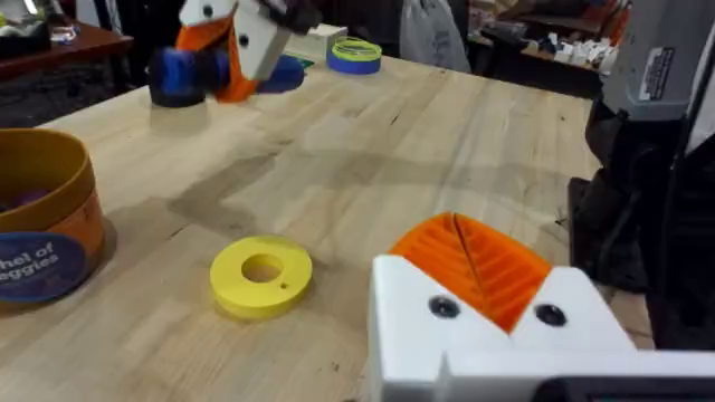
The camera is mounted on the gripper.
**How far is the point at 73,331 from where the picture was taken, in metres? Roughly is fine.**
0.32 m or so.

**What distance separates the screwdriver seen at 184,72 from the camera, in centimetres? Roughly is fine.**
About 34 cm.

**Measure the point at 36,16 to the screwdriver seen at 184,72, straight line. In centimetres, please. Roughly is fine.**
I'd say 131 cm.

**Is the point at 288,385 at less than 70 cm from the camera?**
yes

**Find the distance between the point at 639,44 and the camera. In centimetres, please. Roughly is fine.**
Roughly 34 cm.

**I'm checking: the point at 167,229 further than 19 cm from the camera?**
yes

